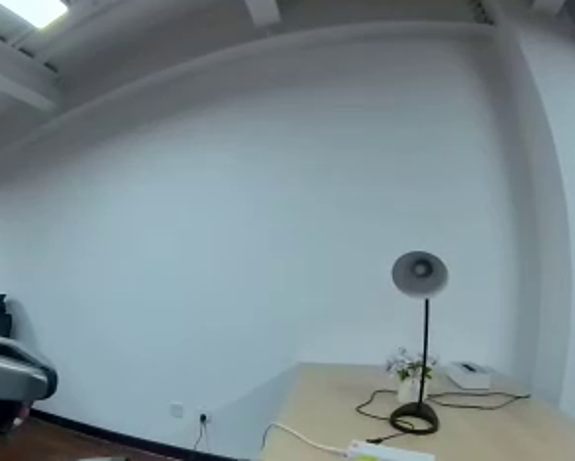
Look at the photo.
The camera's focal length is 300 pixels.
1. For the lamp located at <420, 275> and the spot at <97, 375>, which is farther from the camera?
The spot at <97, 375>
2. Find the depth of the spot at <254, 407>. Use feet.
Around 4.8 feet
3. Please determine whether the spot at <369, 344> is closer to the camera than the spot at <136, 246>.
Yes
